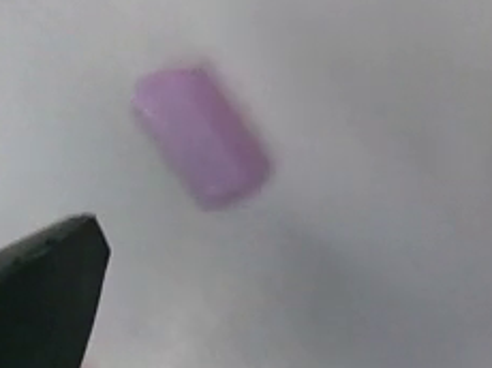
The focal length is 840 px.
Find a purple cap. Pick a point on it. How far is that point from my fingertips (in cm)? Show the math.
Where the fingertips would meet: pixel (338, 239), depth ≈ 14.9 cm
Purple cap: pixel (185, 105), depth ≈ 25.4 cm
Forward = object depth - fingertip depth = 25.4 - 14.9 = 10.5 cm
Right of the fingertips ≈ -5.1 cm
Down from the fingertips ≈ -2.7 cm
Total distance = sqrt(forward^2 + right^2 + down^2) = sqrt(10.5^2 + (-5.1)^2 + (-2.7)^2) = 12.0 cm
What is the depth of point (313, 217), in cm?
26.7
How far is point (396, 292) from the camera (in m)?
0.277
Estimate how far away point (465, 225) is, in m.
0.275
